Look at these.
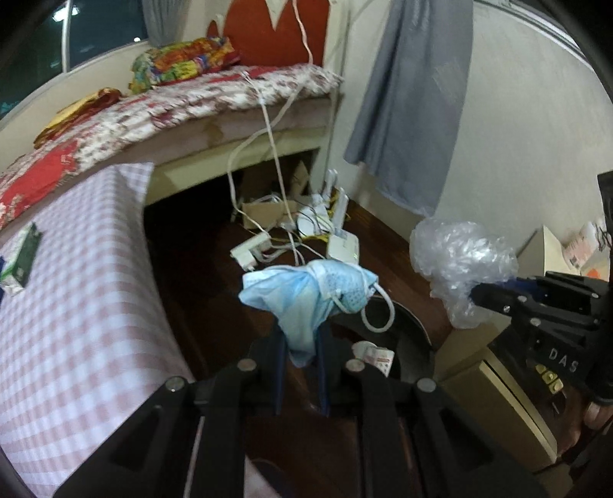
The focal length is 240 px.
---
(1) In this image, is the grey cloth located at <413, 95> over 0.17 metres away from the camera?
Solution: Yes.
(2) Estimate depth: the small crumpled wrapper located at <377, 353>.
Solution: 0.459 metres.
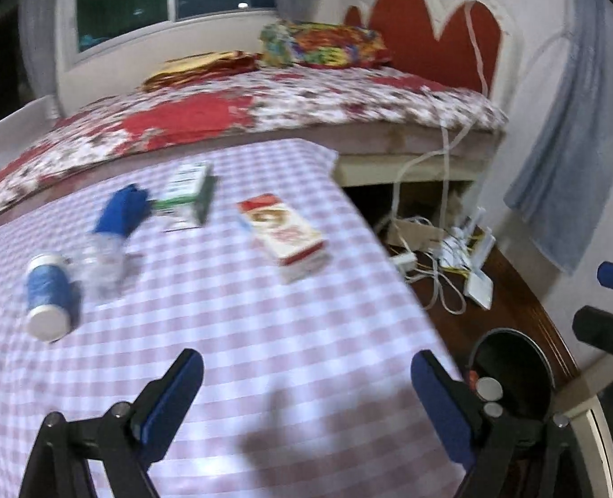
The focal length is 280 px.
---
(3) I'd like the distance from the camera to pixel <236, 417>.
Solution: 0.168 metres.
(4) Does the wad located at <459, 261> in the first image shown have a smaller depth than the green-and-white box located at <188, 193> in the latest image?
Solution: Yes.
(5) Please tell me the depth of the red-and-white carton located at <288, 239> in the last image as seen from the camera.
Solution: 0.256 metres.
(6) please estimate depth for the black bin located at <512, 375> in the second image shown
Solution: 0.453 metres.
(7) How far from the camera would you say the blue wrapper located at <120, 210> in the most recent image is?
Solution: 0.309 metres.
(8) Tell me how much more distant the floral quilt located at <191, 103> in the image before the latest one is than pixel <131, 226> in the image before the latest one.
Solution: 0.132 metres.
